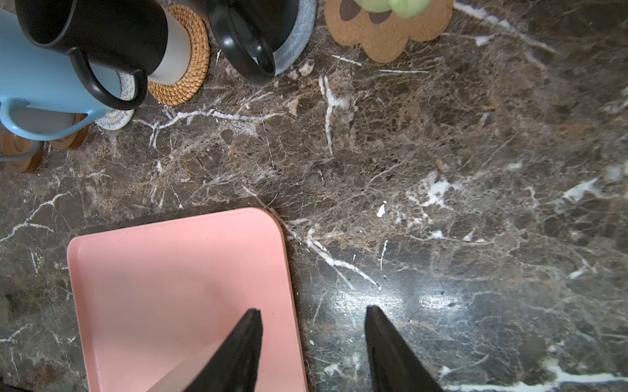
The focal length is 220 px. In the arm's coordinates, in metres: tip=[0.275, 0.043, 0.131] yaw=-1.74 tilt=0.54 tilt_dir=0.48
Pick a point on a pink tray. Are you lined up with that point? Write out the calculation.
Pink tray: pixel (168, 282)
Going straight down, the gripper lands at: (355, 245)
Error right in the image ≈ -0.245 m
Error up in the image ≈ -0.065 m
Image right, in the arm's axes = (cos(yaw), sin(yaw)) = (cos(-1.74), sin(-1.74)) = (-0.168, -0.986)
Image up, in the arm's axes = (-sin(yaw), cos(yaw)) = (0.986, -0.168)
Move = error right · image right + error up · image up = -0.245 · (-0.168, -0.986) + (-0.065) · (0.986, -0.168) = (-0.023, 0.252) m
Goal = tip + move = (0.275, 0.043) + (-0.023, 0.252) = (0.252, 0.295) m
Length of the move = √((-0.023)² + 0.252²) = 0.253 m
Lined up (within 0.02 m)? 0.253 ≥ 0.02, so no
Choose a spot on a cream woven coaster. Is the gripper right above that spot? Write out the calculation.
Cream woven coaster: pixel (171, 94)
Going straight down, the gripper lands at: (355, 245)
Error right in the image ≈ -0.223 m
Error up in the image ≈ 0.158 m
Image right, in the arm's axes = (cos(yaw), sin(yaw)) = (cos(-1.74), sin(-1.74)) = (-0.168, -0.986)
Image up, in the arm's axes = (-sin(yaw), cos(yaw)) = (0.986, -0.168)
Move = error right · image right + error up · image up = -0.223 · (-0.168, -0.986) + 0.158 · (0.986, -0.168) = (0.193, 0.193) m
Goal = tip + move = (0.275, 0.043) + (0.193, 0.193) = (0.468, 0.236) m
Length of the move = √(0.193² + 0.193²) = 0.273 m
Lined up (within 0.02 m)? 0.273 ≥ 0.02, so no
